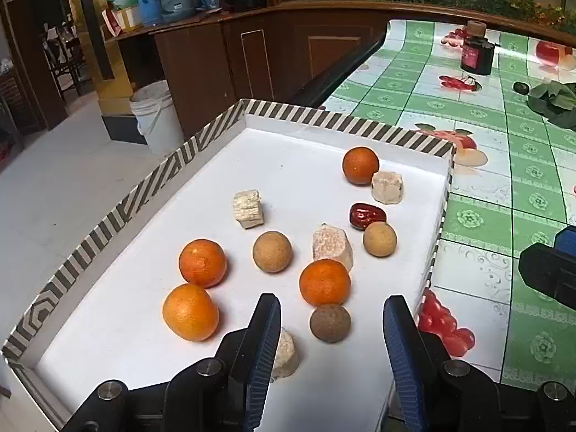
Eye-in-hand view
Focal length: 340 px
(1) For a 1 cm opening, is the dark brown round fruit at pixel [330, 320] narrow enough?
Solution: No
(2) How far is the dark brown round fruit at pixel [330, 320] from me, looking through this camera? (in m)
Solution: Approximately 0.183 m
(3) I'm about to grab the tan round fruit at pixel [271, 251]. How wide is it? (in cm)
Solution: Approximately 2.7 cm
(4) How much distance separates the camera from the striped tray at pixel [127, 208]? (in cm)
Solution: Approximately 22.8 cm
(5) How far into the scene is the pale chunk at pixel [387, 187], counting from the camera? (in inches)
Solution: Approximately 10.5 in
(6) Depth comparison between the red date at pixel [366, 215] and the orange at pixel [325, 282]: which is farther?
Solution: The red date
